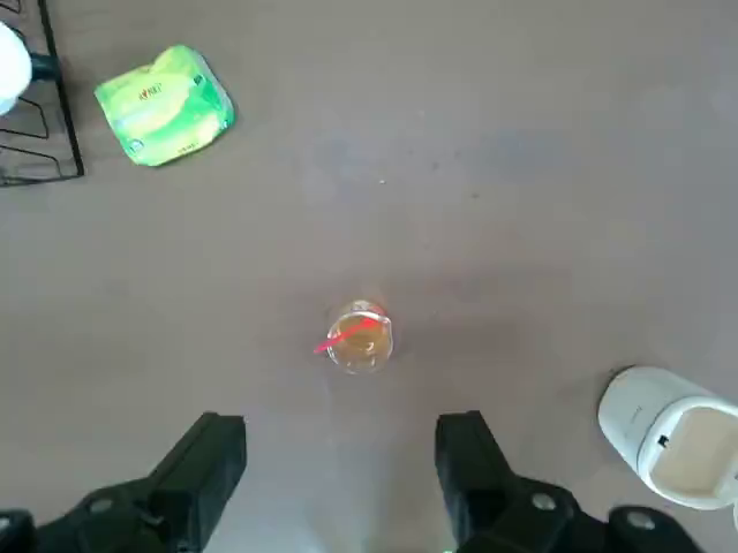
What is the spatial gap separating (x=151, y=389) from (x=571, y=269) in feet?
2.046

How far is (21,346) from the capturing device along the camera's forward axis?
644 millimetres

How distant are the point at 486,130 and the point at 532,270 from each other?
7.72 inches

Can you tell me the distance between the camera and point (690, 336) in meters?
0.620

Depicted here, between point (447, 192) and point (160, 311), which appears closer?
point (447, 192)

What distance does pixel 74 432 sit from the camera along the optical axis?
2.190ft

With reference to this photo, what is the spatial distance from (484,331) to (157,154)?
1.607ft

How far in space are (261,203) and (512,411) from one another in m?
0.463

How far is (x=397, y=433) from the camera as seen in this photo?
65.7 centimetres

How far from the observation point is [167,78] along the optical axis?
0.527 metres

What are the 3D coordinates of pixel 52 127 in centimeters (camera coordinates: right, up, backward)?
(-42.5, 20.5, -58.7)

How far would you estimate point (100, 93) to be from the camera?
0.538 meters

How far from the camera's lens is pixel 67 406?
0.660 metres

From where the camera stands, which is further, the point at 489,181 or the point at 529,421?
the point at 529,421

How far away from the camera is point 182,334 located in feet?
2.088

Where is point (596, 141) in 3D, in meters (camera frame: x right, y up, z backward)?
(0.292, 0.183, -0.576)

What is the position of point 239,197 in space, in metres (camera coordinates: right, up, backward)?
(-0.179, 0.113, -0.599)

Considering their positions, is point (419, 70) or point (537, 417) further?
point (537, 417)

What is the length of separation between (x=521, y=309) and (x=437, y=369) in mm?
145

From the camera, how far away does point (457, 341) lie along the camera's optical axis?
62.9 cm

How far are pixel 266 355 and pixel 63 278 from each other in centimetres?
30.6
